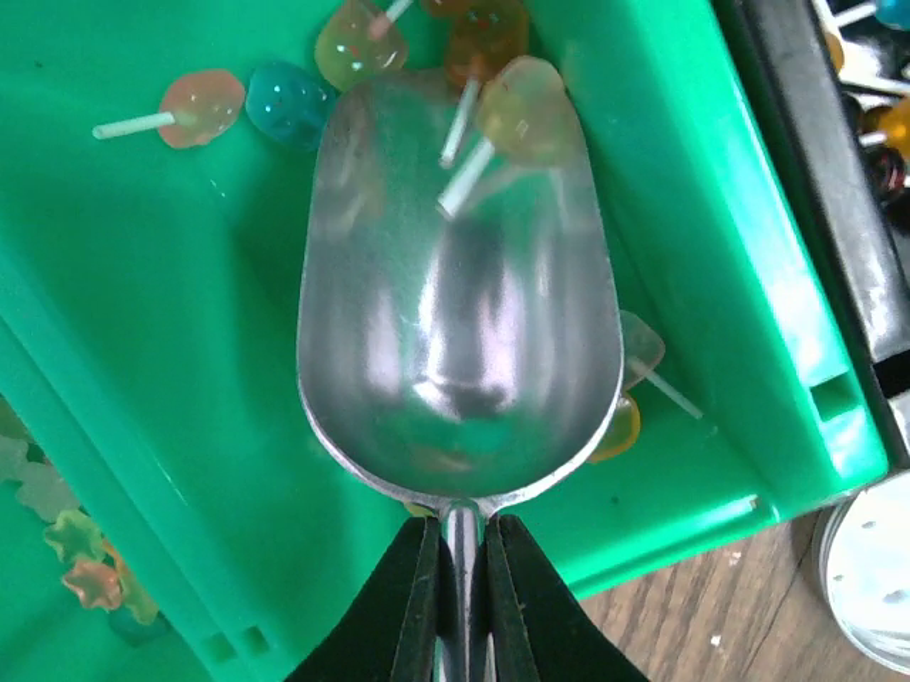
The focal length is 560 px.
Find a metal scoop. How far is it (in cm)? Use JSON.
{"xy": [455, 313], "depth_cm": 11.2}
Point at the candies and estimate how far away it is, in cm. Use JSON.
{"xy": [202, 108], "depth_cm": 14.3}
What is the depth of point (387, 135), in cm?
12.3
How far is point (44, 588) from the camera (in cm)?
18.6
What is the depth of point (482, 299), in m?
0.11
